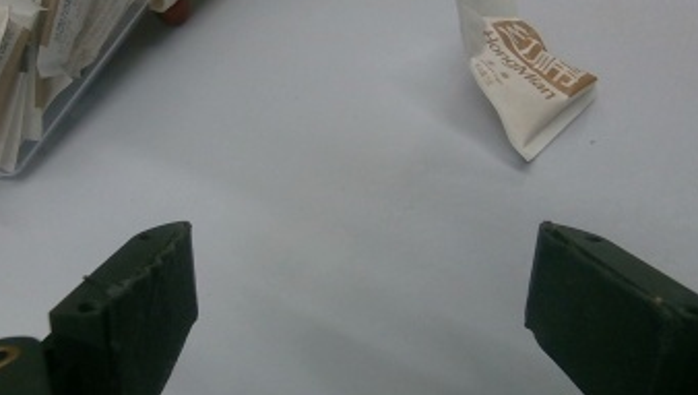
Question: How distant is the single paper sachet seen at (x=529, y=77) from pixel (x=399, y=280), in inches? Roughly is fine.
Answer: 3 inches

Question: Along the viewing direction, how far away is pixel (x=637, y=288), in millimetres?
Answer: 70 millimetres

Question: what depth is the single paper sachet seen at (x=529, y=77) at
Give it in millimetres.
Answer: 162 millimetres

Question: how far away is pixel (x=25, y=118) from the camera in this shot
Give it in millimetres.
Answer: 163 millimetres

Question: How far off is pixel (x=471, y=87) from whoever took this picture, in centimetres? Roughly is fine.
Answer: 18 centimetres

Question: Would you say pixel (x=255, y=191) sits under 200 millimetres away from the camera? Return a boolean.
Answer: True

